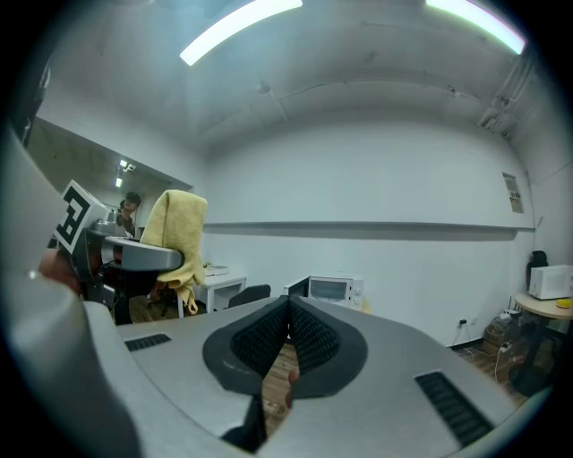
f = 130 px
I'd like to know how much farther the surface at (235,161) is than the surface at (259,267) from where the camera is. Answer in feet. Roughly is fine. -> 1 foot
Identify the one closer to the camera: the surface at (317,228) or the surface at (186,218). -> the surface at (186,218)
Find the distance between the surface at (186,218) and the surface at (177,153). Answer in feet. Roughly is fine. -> 9 feet
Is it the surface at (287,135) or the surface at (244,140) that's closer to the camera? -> the surface at (287,135)
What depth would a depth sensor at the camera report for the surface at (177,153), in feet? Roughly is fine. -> 6 feet
